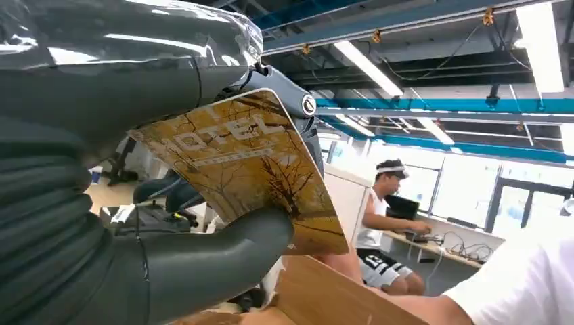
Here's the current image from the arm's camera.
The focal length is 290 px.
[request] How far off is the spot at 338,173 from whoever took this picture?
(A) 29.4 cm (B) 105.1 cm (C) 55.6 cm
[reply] (C)
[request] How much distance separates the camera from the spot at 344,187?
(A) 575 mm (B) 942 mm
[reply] (A)
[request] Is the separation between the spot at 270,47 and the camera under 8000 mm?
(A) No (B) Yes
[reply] (B)
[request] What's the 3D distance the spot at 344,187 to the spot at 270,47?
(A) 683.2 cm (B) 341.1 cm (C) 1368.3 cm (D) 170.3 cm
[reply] (B)
